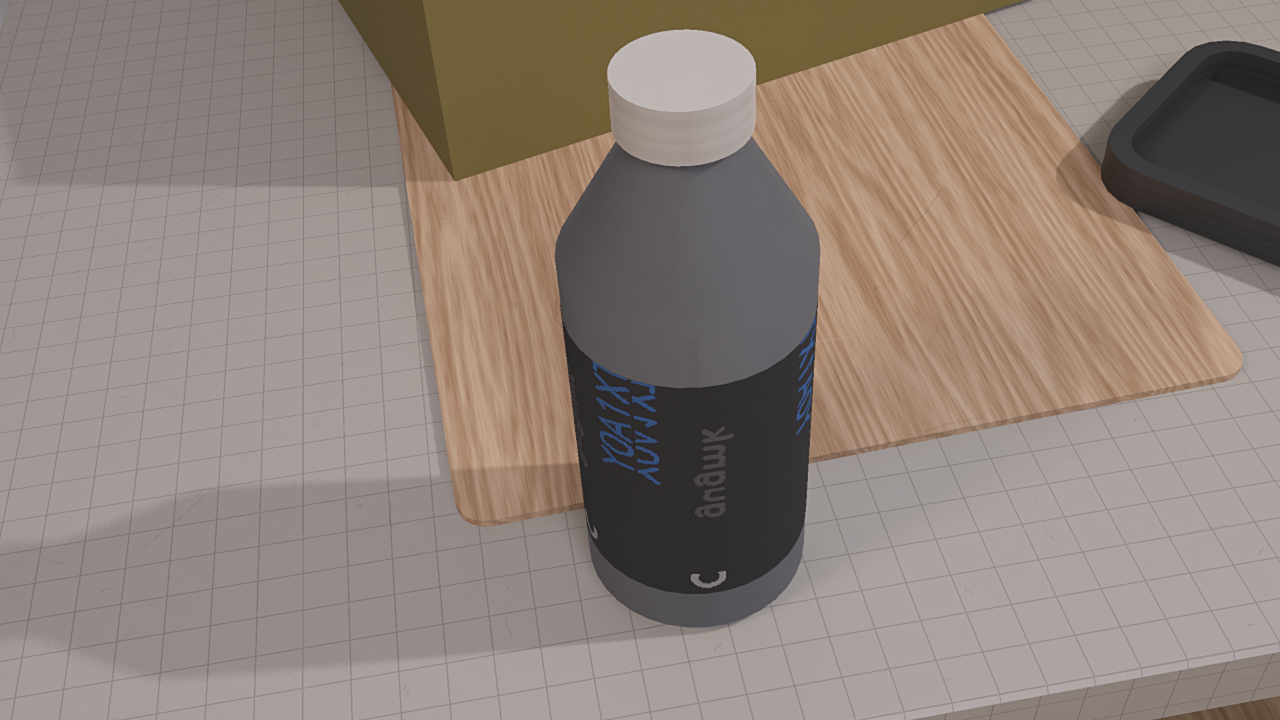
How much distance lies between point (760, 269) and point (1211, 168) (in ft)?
0.882

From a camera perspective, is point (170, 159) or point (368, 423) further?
point (170, 159)

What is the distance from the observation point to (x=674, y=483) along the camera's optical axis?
32.3cm

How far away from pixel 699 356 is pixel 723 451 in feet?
0.104

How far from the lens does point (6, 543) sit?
39.9 cm

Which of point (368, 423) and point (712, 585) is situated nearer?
point (712, 585)

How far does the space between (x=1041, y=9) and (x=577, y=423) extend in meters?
0.343

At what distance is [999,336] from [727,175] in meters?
0.183

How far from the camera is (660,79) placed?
0.905ft

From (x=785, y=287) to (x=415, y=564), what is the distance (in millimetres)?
150

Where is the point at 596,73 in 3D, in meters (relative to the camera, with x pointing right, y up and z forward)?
(-0.016, 0.105, 0.505)

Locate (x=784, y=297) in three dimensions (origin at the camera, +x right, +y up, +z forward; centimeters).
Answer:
(3.1, 1.3, 29.4)

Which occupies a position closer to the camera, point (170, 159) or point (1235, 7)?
point (170, 159)

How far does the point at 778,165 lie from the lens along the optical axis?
0.505 metres

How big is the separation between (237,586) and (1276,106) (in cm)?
40.2

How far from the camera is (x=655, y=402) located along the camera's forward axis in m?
0.305

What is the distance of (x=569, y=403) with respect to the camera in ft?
1.392

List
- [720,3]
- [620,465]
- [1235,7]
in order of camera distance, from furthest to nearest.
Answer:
1. [1235,7]
2. [720,3]
3. [620,465]

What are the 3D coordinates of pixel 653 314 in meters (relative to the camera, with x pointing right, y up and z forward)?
(0.003, 0.010, 0.289)

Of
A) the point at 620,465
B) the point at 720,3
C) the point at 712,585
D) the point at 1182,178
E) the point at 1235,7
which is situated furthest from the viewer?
the point at 1235,7

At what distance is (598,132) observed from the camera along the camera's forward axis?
52.2 centimetres

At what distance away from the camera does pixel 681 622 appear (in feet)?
1.190

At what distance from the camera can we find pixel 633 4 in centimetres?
49.3
